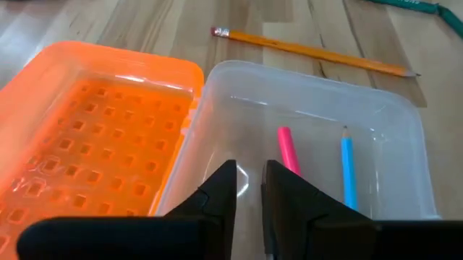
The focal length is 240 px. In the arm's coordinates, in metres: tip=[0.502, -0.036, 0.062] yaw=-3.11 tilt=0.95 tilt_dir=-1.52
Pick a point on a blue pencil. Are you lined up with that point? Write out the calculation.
Blue pencil: at (347, 170)
Spot straight below the gripper: (251, 202)
Error right in the image ≈ 0.064 m
Error up in the image ≈ 0.020 m
Image right, in the arm's axes = (cos(yaw), sin(yaw)) = (cos(-3.11), sin(-3.11)) = (-1.000, -0.032)
Image up, in the arm's axes = (-sin(yaw), cos(yaw)) = (0.032, -1.000)
Move = error right × image right + error up × image up = 0.064 × (-1.000, -0.032) + 0.020 × (0.032, -1.000) = (-0.063, -0.022) m
Goal = tip + move = (0.502, -0.036) + (-0.063, -0.022) = (0.439, -0.058) m
Length of the move = √((-0.063)² + (-0.022)²) = 0.067 m
Lined up (within 0.02 m)? 0.067 ≥ 0.02, so no
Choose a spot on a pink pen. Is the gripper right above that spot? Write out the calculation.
Pink pen: at (289, 152)
Spot straight below the gripper: (251, 202)
Error right in the image ≈ 0.026 m
Error up in the image ≈ 0.029 m
Image right, in the arm's axes = (cos(yaw), sin(yaw)) = (cos(-3.11), sin(-3.11)) = (-1.000, -0.032)
Image up, in the arm's axes = (-sin(yaw), cos(yaw)) = (0.032, -1.000)
Move = error right × image right + error up × image up = 0.026 × (-1.000, -0.032) + 0.029 × (0.032, -1.000) = (-0.025, -0.030) m
Goal = tip + move = (0.502, -0.036) + (-0.025, -0.030) = (0.477, -0.066) m
Length of the move = √((-0.025)² + (-0.030)²) = 0.039 m
Lined up (within 0.02 m)? 0.039 ≥ 0.02, so no
